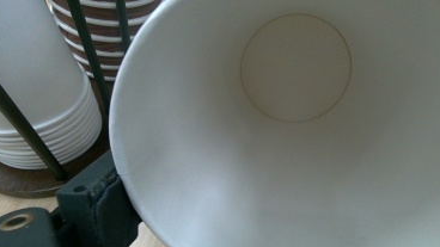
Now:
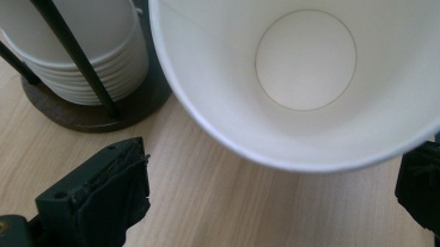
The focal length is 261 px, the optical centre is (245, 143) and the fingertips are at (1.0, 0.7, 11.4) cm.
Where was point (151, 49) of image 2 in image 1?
[104, 110]
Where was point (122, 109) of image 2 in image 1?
[70, 171]
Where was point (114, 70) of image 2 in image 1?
[61, 134]
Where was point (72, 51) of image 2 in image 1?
[13, 118]
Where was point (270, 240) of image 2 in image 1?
out of view
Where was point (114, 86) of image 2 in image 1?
[61, 149]
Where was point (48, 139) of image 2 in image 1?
out of view
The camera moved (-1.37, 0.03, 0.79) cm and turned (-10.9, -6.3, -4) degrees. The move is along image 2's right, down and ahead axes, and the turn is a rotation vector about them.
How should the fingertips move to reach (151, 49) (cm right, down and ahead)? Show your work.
Same point in image 1: (104, 110)
Lens distortion: small
With the camera's turn undone = (104, 110) rotated by (10.9, 6.3, 4) degrees = (138, 52)
Parallax in x = 138 - 151 = -13 px
Pixels from centre = 138 - 245 = -107 px
Depth = (focal length · move right - pixels from centre · move ahead) / parallax = (261 · (-1.37) - (-107) · 0.79) / (-13) = (-357.57 - (-84.53)) / (-13) = -273.04 / (-13) = 21.0 cm
Right of the camera = (x - centre x) · depth / focal length = (151 - 245) · 21.0 / 261 = -7.6 cm
Down from the camera = (y - centre y) · depth / focal length = (49 - 143) · 21.0 / 261 = -7.6 cm
Offset = (right, down, depth) - fingertips = (-7.6, -7.6, 21.0) - (1.0, 0.7, 11.4) = (-8.6, -8.3, 9.6) cm
Between the fingers? no
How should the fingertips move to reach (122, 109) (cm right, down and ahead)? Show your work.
Same point in image 1: (70, 171)
Lens distortion: small, but the parallax is too slight for a reliable depth
Depth by eye ≈ 19.1 cm
Right of the camera = (x - centre x) · depth / focal length = (122 - 245) · 19.1 / 261 = -9.0 cm
Down from the camera = (y - centre y) · depth / focal length = (109 - 143) · 19.1 / 261 = -2.5 cm
Offset = (right, down, depth) - fingertips = (-9.0, -2.5, 19.1) - (1.0, 0.7, 11.4) = (-10.0, -3.2, 7.7) cm
Between the fingers? no
